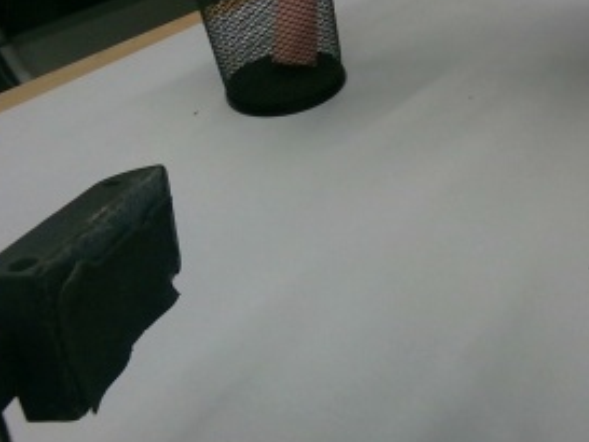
Question: Please tell me the depth of the point at (x=46, y=397) as seen from the camera. [millimetres]
Answer: 74 mm

Question: Please tell me the depth of the point at (x=577, y=59) as seen from the camera. [millimetres]
Answer: 281 mm

Question: Please tell me the depth of the point at (x=184, y=22) as seen from the camera. [millimetres]
Answer: 522 mm

Question: Please tell me the depth of the point at (x=464, y=229) as seen from the camera. [millimetres]
Answer: 197 mm

Question: Please tell me the depth of the point at (x=65, y=7) as seen from the camera. [millimetres]
Answer: 1674 mm

Question: Please tell me the depth of the point at (x=475, y=257) as seen from the camera. [millimetres]
Answer: 185 mm

Question: The point at (x=46, y=397) is how far from the point at (x=577, y=59) in millimetres?
Answer: 330 mm

